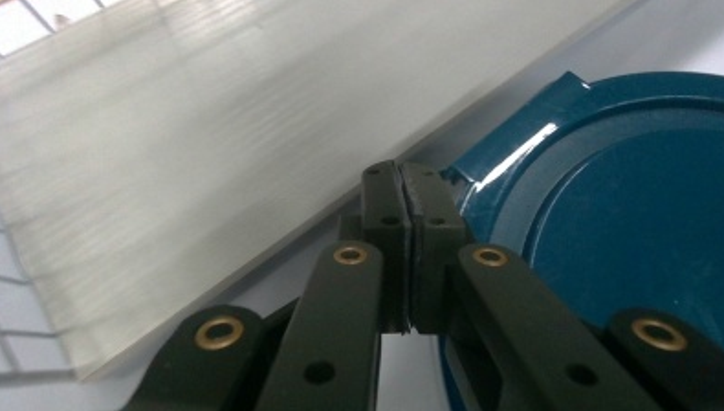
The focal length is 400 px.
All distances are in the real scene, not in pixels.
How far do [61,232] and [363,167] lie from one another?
120 millimetres

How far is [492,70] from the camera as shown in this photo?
18.1cm

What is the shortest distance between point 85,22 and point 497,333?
22.7cm

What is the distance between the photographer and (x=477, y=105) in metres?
0.18

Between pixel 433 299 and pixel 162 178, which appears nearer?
pixel 433 299

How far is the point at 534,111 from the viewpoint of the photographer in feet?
0.32

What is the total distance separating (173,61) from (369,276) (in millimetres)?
161

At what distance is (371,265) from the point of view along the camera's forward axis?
7.5 centimetres

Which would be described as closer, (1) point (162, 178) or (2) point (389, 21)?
(1) point (162, 178)

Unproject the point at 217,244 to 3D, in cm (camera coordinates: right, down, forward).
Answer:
(-5.5, 1.5, 15.1)

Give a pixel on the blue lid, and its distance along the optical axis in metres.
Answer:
(624, 224), 0.092 metres

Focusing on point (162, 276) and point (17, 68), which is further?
point (17, 68)

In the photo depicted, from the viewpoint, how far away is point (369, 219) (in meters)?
0.09

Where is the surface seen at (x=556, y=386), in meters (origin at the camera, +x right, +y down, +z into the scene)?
(0.023, 0.022, 0.047)

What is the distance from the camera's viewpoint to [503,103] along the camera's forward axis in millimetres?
190

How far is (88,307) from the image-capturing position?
0.14m

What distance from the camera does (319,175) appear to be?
161 mm

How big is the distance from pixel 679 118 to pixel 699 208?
0.02 meters
